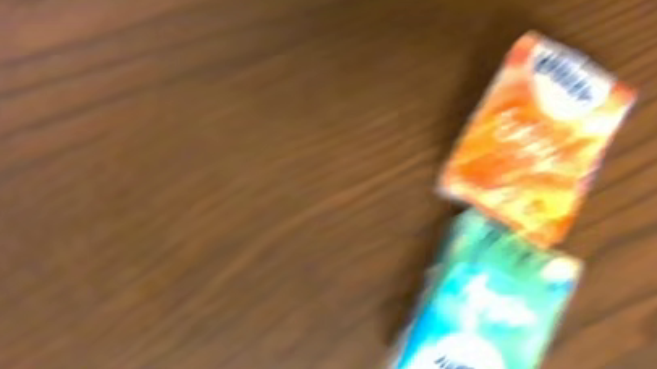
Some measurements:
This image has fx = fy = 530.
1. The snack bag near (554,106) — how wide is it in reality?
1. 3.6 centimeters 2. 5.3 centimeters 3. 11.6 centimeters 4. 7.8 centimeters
2
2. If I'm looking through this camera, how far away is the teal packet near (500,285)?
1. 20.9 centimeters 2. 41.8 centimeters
1
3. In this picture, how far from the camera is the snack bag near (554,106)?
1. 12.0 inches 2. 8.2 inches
2
